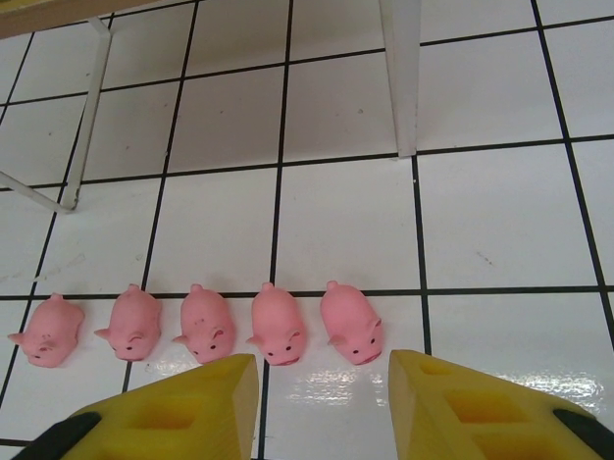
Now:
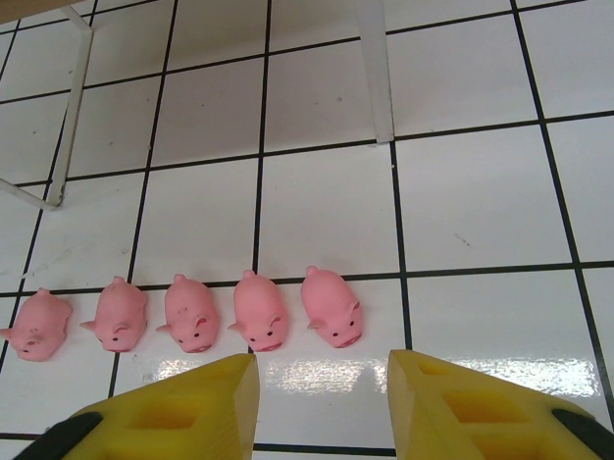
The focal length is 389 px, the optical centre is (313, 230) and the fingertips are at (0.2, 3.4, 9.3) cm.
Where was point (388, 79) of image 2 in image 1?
[418, 94]
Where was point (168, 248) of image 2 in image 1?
[183, 256]
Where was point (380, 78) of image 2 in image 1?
[409, 93]
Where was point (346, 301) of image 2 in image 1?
[368, 318]
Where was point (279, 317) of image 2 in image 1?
[298, 332]
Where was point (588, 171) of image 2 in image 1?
[613, 192]
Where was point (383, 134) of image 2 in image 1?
[406, 148]
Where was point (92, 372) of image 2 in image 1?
[104, 380]
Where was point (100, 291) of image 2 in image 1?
[114, 298]
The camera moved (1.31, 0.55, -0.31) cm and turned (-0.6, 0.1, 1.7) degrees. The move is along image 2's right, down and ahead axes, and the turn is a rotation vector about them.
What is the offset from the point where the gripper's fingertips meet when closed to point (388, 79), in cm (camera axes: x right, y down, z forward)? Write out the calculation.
Match in image 1: (418, 94)
Lens distortion: small
Corrected for the turn = (418, 94) rotated by (0.6, -0.1, -1.7) degrees = (414, 86)
Disparity in x = 414 - 388 = 26 px
Pixels from centre = 414 - 313 = 101 px
Depth = (focal length * move right - pixels from centre * move ahead) / disparity = (389 * 1.31 - 101 * (-0.31)) / 26 = (509.59 - (-31.31)) / 26 = 540.9 / 26 = 20.8 cm
Right of the camera = (x - centre x) * depth / focal length = (388 - 313) * 20.8 / 389 = 4.0 cm
Down from the camera = (y - centre y) * depth / focal length = (79 - 230) * 20.8 / 389 = -8.1 cm
From the fingertips = (right, down, depth) - fingertips = (4.0, -8.1, 20.8) - (0.2, 3.4, 9.3) = (3.8, -11.5, 11.5) cm
Between the fingers? no
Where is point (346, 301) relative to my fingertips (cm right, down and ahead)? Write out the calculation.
Match in image 1: (368, 318)
Lens distortion: small
Corrected for the turn = (368, 318) rotated by (0.6, -0.1, -1.7) degrees = (370, 312)
Disparity in x = 370 - 346 = 24 px
Pixels from centre = 370 - 313 = 57 px
Depth = (focal length * move right - pixels from centre * move ahead) / disparity = (389 * 1.31 - 57 * (-0.31)) / 24 = (509.59 - (-17.67)) / 24 = 527.26 / 24 = 22.0 cm
Right of the camera = (x - centre x) * depth / focal length = (346 - 313) * 22.0 / 389 = 1.9 cm
Down from the camera = (y - centre y) * depth / focal length = (301 - 230) * 22.0 / 389 = 4.0 cm
From the fingertips = (right, down, depth) - fingertips = (1.9, 4.0, 22.0) - (0.2, 3.4, 9.3) = (1.7, 0.6, 12.7) cm
Between the fingers? no
